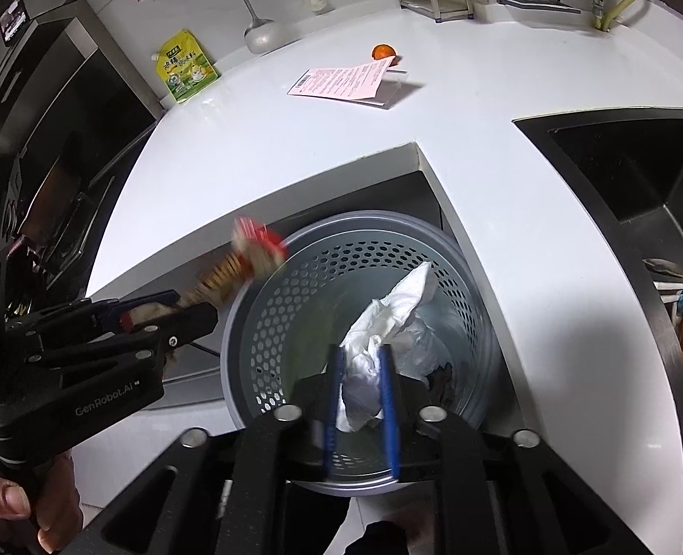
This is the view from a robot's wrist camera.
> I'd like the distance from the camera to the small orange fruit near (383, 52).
I'd say 0.315m.
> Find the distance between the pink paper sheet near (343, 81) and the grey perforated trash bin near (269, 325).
Roughly 0.305m.
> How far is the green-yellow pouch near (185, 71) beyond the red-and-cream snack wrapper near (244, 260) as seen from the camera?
0.372m.
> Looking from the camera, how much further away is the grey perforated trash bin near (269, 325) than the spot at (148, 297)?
0.183m behind.
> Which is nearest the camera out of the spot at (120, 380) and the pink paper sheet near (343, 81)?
The nearer one is the spot at (120, 380).
